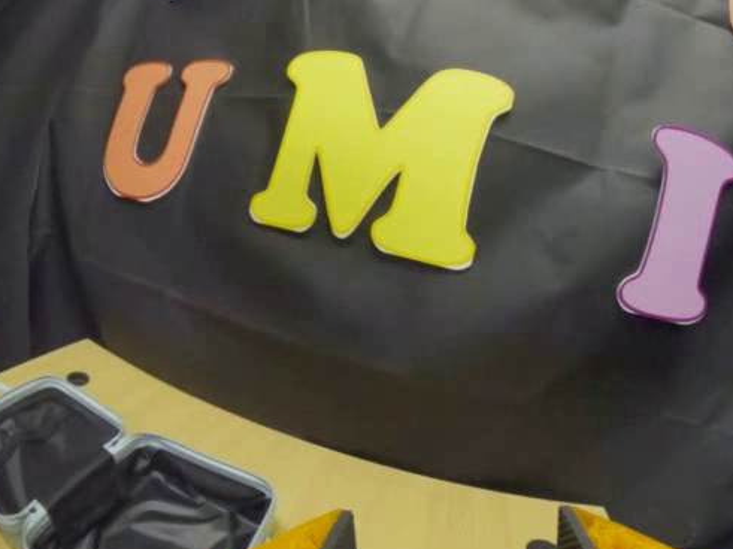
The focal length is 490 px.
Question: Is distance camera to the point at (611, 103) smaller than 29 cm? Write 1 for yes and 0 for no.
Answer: 0

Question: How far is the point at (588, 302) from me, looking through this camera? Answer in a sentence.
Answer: Measured from the camera, the point at (588, 302) is 65.9 cm away.

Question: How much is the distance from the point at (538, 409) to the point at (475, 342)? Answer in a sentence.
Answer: The actual distance between the point at (538, 409) and the point at (475, 342) is close to 15.9 cm.

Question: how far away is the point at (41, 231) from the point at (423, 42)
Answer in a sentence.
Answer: The segment joining the point at (423, 42) and the point at (41, 231) has a length of 88.8 cm.

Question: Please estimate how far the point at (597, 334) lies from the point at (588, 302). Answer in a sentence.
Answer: A straight line from the point at (597, 334) to the point at (588, 302) would be 5.8 cm long.

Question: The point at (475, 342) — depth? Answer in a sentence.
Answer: As far as I can tell, the point at (475, 342) is 70.5 cm from the camera.

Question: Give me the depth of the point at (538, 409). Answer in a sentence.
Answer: The estimated depth of the point at (538, 409) from the camera is 69.6 cm.

